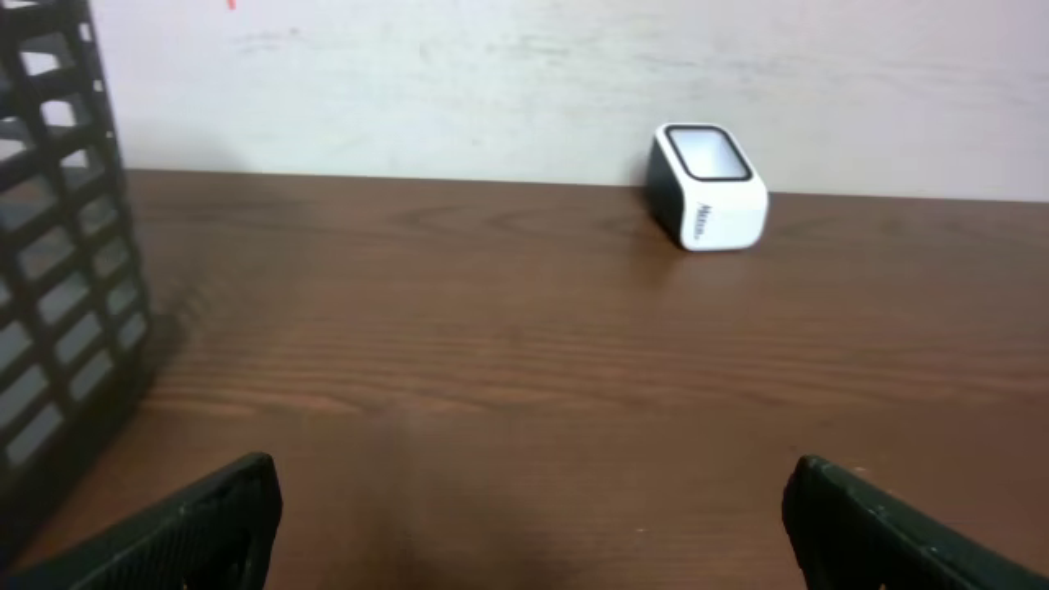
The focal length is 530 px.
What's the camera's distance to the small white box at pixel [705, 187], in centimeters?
48.5 cm.
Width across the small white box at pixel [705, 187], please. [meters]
0.115 m.
